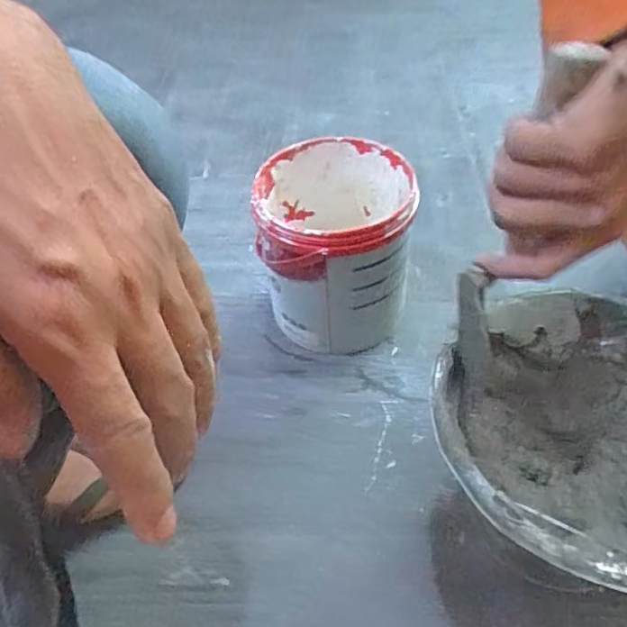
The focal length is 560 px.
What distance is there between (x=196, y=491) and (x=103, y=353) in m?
0.442

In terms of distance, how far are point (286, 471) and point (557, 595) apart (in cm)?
27.4

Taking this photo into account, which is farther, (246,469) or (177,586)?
(246,469)

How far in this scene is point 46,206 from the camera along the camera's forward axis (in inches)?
6.72

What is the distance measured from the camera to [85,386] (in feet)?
0.576

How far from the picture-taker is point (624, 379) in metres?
0.506

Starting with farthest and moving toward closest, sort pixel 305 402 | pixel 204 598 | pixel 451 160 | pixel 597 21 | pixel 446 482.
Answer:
1. pixel 451 160
2. pixel 305 402
3. pixel 446 482
4. pixel 204 598
5. pixel 597 21

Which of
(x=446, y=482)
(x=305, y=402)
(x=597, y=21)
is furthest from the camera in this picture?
(x=305, y=402)

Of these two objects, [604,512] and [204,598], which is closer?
[604,512]

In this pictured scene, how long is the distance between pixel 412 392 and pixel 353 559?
7.74 inches

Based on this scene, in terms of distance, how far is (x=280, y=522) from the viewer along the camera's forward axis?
0.555 metres

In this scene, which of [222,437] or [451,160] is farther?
[451,160]

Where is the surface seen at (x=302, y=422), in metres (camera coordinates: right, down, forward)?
(-0.013, 0.122, 0.631)

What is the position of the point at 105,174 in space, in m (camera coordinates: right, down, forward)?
(-0.068, -0.046, 0.184)

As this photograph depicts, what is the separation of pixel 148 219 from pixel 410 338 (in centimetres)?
54.9

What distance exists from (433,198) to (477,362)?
43.5cm

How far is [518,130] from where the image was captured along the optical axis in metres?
0.316

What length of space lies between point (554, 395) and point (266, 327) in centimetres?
36.3

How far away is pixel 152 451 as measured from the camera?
0.192 meters

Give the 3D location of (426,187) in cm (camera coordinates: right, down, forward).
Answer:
(17.2, -19.2, 85.6)

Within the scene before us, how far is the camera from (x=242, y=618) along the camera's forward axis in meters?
0.497

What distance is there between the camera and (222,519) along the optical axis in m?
0.560

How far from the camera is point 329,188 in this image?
705 mm
